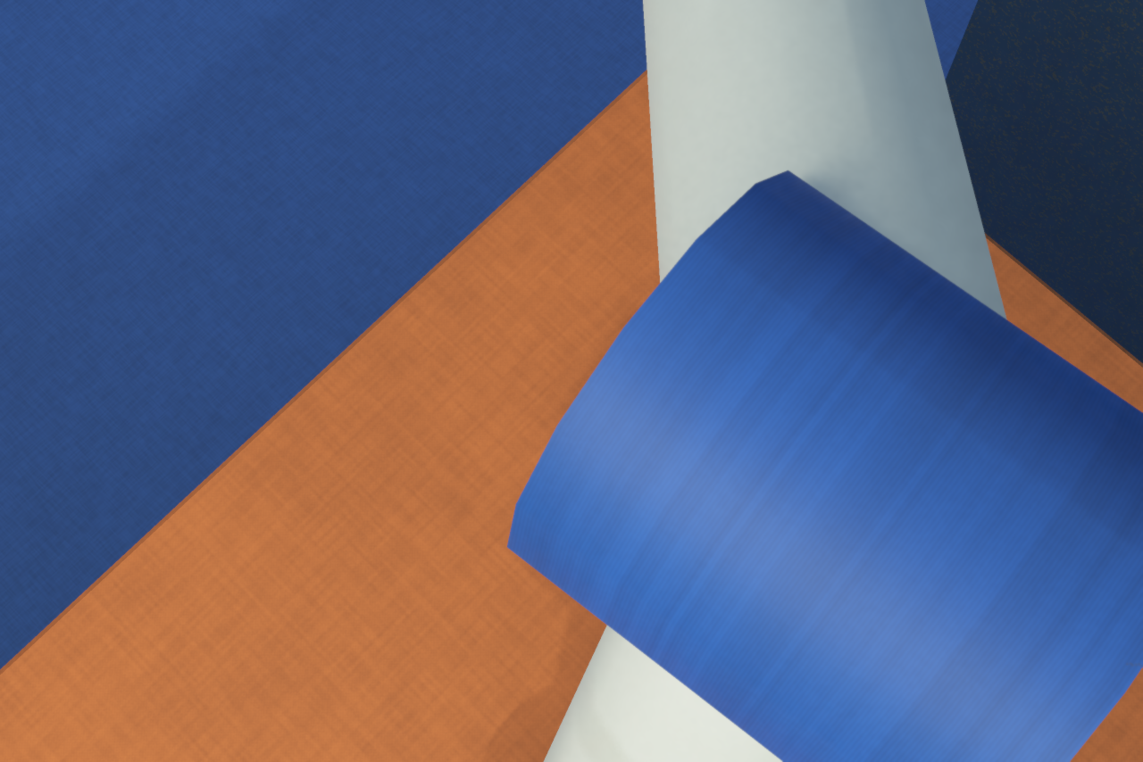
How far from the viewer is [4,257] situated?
3.941 ft

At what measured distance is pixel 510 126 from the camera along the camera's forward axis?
4.027 feet

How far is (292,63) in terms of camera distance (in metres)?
1.247

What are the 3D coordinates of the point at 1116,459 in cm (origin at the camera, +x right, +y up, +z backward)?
(5.2, -0.8, -15.5)

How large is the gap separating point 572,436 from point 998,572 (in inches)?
1.64

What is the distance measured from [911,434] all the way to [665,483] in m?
0.024

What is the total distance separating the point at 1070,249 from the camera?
98.5cm

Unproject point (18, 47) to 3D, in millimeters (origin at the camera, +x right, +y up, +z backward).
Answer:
(-427, 258, -1256)

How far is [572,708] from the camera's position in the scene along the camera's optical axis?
23.5cm

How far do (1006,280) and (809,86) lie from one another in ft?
1.053

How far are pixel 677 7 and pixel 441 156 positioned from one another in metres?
1.014

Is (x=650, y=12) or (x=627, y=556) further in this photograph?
(x=650, y=12)

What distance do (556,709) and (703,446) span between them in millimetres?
318

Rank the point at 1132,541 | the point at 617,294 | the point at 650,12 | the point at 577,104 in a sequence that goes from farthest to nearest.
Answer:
the point at 577,104, the point at 617,294, the point at 650,12, the point at 1132,541

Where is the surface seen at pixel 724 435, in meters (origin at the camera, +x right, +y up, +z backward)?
(0.014, -0.005, -0.154)

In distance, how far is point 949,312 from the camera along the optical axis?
16.2 cm

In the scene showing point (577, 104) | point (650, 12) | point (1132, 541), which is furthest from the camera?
point (577, 104)

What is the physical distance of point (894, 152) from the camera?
0.615ft

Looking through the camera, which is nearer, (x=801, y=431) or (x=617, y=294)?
(x=801, y=431)

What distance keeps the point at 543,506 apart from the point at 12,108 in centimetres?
117.7

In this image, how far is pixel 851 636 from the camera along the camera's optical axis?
151 millimetres

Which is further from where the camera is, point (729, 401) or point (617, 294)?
point (617, 294)

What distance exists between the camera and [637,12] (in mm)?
1256
